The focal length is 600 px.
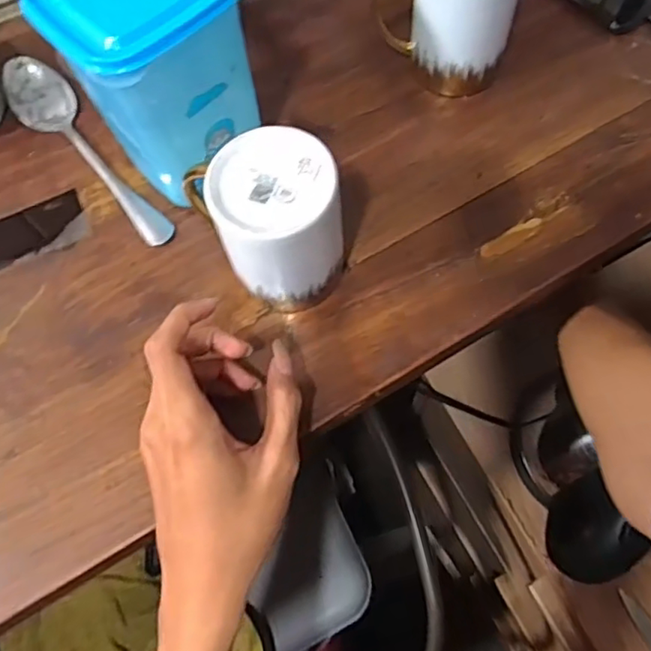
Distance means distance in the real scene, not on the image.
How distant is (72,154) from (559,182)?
0.354 m

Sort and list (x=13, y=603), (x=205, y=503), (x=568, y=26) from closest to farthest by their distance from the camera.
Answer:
1. (x=205, y=503)
2. (x=13, y=603)
3. (x=568, y=26)

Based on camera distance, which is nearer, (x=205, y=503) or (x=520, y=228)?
(x=205, y=503)

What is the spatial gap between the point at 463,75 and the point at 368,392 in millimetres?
235

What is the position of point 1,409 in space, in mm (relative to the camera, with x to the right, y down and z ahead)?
(-195, 47, 381)

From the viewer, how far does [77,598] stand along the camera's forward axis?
0.585 meters

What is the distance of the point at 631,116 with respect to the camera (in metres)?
0.419

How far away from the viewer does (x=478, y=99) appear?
43.5cm

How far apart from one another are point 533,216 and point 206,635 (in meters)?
0.307

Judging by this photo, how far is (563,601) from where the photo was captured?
62.9cm

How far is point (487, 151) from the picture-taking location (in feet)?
1.381

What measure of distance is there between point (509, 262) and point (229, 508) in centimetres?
22.8

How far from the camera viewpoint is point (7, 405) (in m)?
0.381

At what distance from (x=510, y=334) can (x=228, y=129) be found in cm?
44.1

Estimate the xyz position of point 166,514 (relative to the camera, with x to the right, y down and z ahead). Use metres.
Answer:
(-0.077, 0.089, 0.316)

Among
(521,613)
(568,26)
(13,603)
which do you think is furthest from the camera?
(521,613)

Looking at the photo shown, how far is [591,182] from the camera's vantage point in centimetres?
40.6

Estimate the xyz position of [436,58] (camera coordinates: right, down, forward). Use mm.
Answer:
(81, -194, 407)

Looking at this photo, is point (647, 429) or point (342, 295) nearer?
point (647, 429)

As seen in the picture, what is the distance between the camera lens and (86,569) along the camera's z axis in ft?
1.142

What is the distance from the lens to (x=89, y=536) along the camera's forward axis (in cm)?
35.1

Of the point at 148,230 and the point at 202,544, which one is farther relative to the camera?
the point at 148,230

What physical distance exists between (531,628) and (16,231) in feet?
2.784
